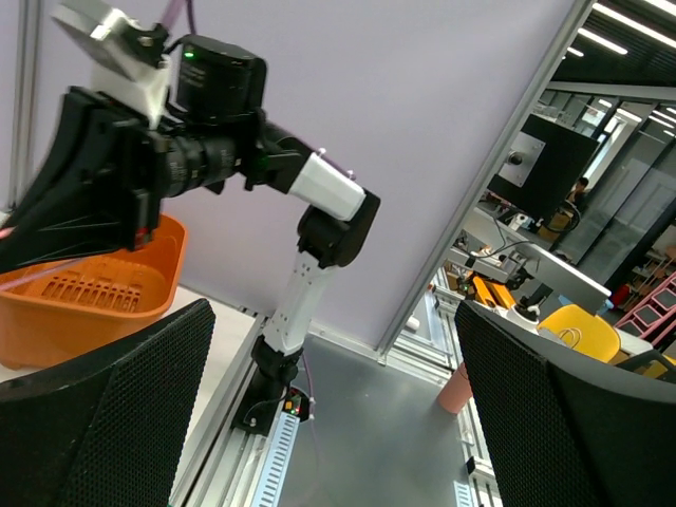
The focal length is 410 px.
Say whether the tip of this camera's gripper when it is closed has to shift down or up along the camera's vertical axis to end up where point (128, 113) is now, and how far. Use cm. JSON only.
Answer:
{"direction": "up", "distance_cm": 11.5}

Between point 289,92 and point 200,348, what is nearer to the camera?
point 200,348

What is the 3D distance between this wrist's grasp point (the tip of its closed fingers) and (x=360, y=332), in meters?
0.975

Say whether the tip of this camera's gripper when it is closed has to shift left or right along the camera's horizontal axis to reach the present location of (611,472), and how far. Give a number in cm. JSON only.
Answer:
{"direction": "right", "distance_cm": 4.6}

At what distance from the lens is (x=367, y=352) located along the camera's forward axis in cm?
108.3

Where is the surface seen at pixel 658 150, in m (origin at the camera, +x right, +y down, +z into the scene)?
(3.802, -1.274, 4.851)

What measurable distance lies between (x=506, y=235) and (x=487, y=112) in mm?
384

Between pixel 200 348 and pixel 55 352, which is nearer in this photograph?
pixel 200 348

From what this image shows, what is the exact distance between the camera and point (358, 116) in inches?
34.55

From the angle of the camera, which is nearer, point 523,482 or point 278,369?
point 523,482

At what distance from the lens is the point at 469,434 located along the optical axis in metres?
0.962

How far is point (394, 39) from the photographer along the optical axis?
2.660ft

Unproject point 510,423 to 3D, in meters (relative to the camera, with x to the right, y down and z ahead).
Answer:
(0.043, 0.042, 0.103)

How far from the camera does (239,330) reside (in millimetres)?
964

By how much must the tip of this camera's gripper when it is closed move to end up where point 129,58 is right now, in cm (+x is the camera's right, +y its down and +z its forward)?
(-12.8, -14.2, 10.2)

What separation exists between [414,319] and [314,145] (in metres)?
0.666

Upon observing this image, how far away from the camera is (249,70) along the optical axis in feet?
1.099

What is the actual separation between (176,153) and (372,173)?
651 millimetres

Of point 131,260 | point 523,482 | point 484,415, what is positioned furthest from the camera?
point 131,260

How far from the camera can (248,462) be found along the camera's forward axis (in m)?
0.683

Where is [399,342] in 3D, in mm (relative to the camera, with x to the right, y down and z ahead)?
(173, 245, 1184)

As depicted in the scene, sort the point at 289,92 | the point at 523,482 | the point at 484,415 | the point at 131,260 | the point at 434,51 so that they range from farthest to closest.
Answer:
1. the point at 131,260
2. the point at 289,92
3. the point at 434,51
4. the point at 484,415
5. the point at 523,482

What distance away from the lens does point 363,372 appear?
1012mm

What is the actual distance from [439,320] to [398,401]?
49.3 cm

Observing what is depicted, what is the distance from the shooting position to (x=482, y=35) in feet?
2.603

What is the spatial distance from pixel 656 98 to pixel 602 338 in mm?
3867

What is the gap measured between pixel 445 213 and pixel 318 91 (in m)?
0.389
